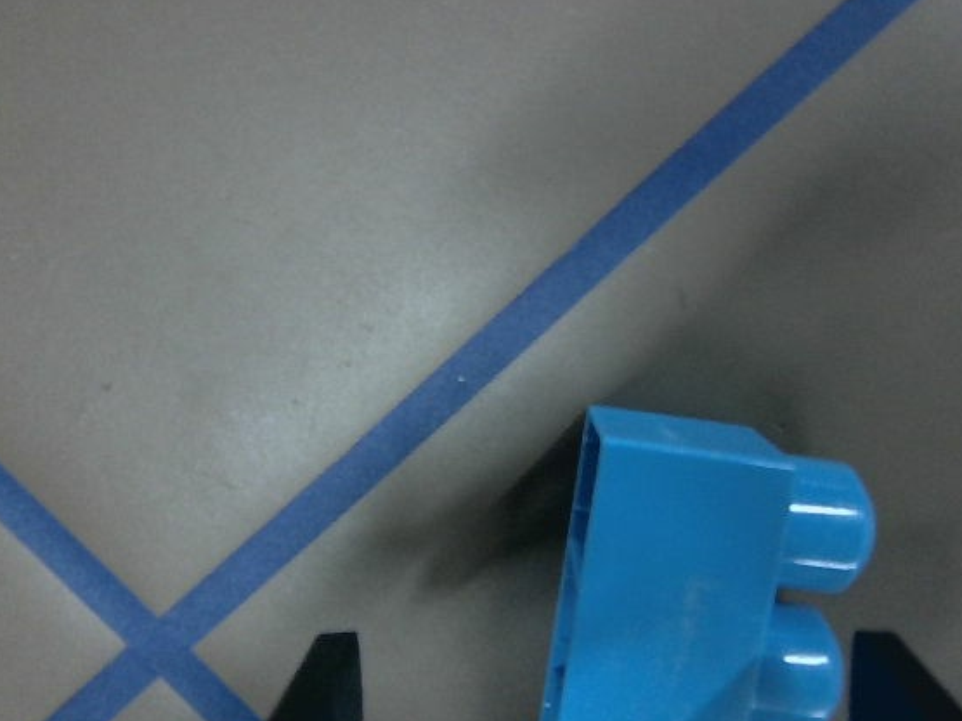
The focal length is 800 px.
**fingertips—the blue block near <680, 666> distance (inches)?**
0.6 inches

